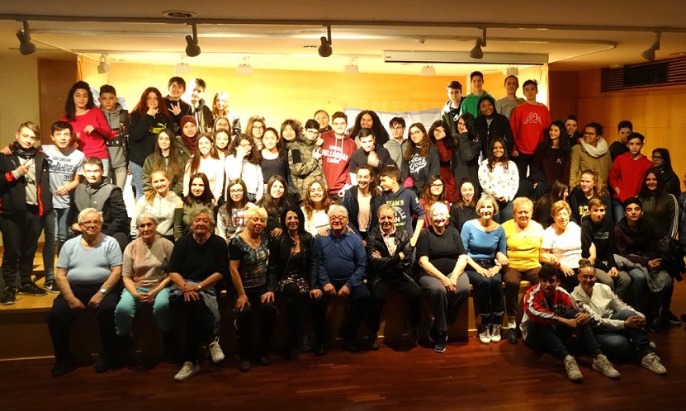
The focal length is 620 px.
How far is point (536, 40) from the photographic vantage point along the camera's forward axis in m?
6.53

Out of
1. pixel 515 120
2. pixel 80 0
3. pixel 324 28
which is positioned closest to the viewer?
pixel 80 0

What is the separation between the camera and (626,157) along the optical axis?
682 centimetres

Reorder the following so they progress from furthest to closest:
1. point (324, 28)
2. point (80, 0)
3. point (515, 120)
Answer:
point (515, 120), point (324, 28), point (80, 0)

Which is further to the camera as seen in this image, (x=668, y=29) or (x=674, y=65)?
(x=674, y=65)

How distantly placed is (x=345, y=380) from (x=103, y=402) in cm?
177

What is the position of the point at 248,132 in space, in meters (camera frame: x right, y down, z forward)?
(-1.02, -0.79, 6.68)

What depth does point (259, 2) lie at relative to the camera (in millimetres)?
4663

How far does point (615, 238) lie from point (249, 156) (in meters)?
3.73

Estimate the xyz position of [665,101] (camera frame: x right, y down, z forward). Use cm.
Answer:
(450, -145, 866)

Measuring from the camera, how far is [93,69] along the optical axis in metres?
8.05

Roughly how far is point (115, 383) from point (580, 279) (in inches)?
151

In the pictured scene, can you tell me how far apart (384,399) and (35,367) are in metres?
2.87

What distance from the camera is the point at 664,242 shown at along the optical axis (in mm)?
6127

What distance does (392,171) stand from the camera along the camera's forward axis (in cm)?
608

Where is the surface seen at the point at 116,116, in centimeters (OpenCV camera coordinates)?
(-235, -92, 646)

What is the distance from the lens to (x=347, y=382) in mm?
4791

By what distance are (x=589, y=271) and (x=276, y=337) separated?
8.89ft

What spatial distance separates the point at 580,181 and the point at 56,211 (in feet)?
17.2

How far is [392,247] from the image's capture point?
5.60m

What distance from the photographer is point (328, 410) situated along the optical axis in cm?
432

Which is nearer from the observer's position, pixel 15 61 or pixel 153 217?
pixel 153 217

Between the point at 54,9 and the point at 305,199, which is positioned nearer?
the point at 54,9
